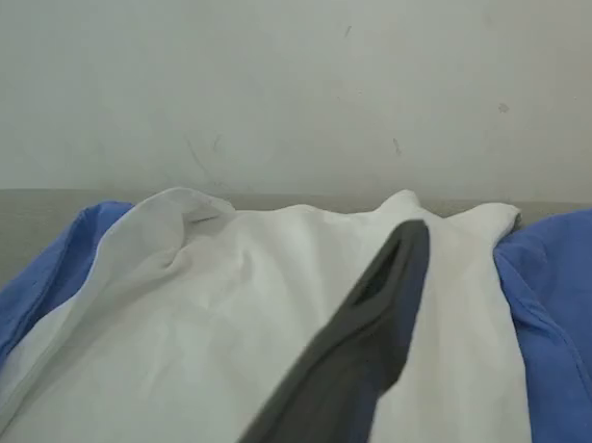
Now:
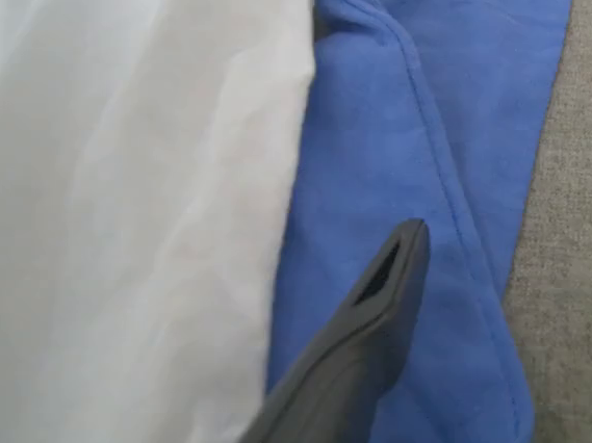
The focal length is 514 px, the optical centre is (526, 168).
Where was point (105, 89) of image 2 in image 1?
hidden
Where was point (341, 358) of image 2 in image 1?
on the gripper
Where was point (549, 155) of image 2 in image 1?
out of view
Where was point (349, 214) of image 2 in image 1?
out of view
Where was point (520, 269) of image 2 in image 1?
out of view
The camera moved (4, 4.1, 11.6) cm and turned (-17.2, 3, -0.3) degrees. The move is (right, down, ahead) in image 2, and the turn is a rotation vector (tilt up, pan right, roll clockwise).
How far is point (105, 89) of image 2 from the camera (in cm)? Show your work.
Match in image 1: hidden, so can't triangulate
Estimated depth ≈ 14.2 cm
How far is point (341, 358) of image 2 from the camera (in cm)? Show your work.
Match in image 1: it moves with the camera, so can't triangulate
Estimated depth ≈ 7.3 cm
